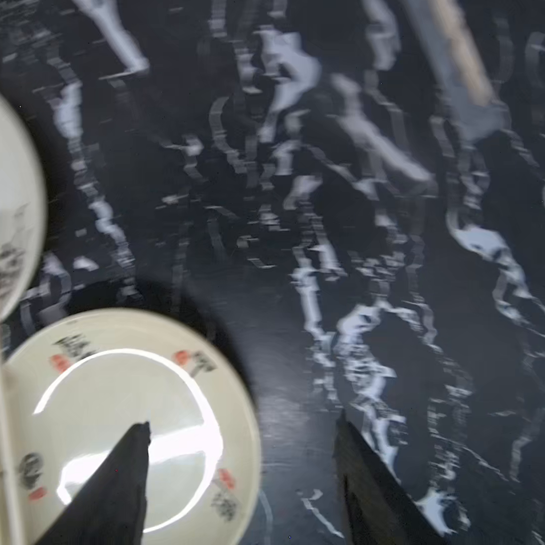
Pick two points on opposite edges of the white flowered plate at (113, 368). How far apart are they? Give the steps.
True size ≈ 13.1 cm
Edge pixels: (16, 427), (257, 427)
Size in the image = 257 - 16 = 241 px
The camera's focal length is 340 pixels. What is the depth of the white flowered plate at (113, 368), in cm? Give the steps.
Depth = focal length × true size / size in the image = 340 × 13.1 / 241 = 18.5 cm
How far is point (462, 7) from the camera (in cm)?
18.6
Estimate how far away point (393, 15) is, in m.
0.186
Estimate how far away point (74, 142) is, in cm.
18.7
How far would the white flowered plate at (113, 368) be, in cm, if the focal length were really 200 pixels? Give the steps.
Depth = focal length × true size / size in the image = 200 × 13.1 / 241 = 10.9 cm
